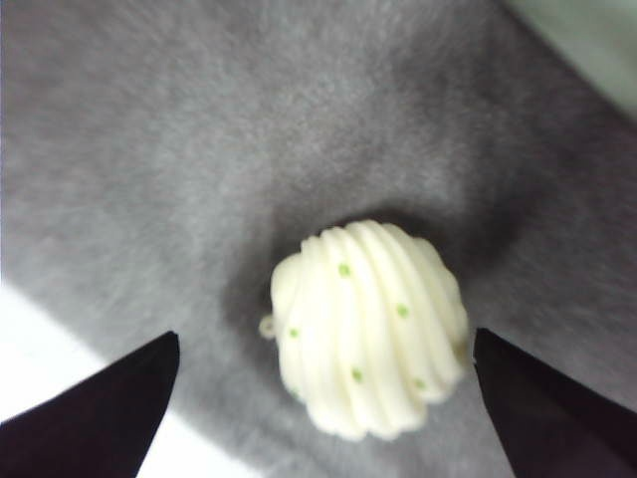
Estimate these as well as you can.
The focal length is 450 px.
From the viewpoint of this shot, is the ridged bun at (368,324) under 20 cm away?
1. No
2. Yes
2.
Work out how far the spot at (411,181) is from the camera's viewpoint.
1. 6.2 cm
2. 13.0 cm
2.
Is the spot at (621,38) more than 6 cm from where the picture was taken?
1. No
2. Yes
2.
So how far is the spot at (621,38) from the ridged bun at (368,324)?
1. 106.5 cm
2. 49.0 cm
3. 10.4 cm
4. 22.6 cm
3.
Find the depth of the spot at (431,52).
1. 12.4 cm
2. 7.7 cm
1.
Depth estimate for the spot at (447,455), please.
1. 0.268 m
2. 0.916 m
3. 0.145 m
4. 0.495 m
3.
